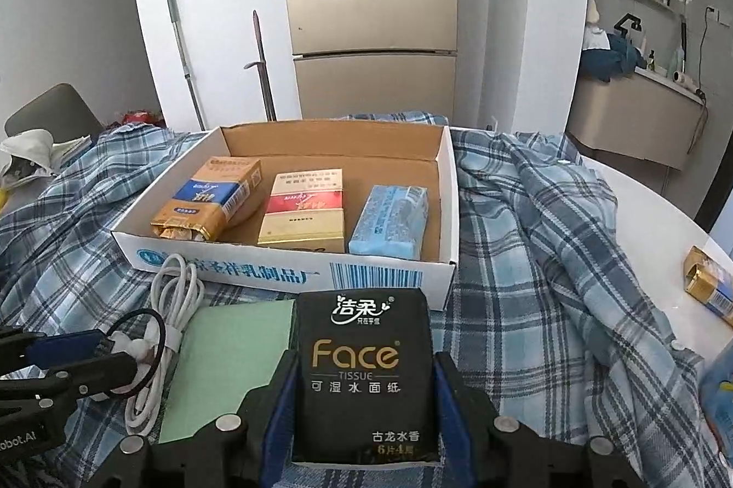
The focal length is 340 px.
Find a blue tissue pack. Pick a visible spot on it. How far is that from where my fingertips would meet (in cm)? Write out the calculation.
Where the fingertips would meet: at (365, 365), depth ≈ 12.9 cm
Blue tissue pack: at (392, 220), depth ≈ 20.5 cm
Ahead = object depth - fingertip depth = 20.5 - 12.9 = 7.6 cm
Right of the fingertips ≈ 1.7 cm
Down from the fingertips ≈ -6.9 cm
Straight-line distance = √(ahead² + right² + down²) = √(7.6² + 1.7² + (-6.9)²) = 10.4 cm
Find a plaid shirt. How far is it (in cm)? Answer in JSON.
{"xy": [548, 323], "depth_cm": 17.8}
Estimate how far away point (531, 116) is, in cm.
106.3
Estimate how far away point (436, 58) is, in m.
0.876
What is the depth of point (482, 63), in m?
1.290
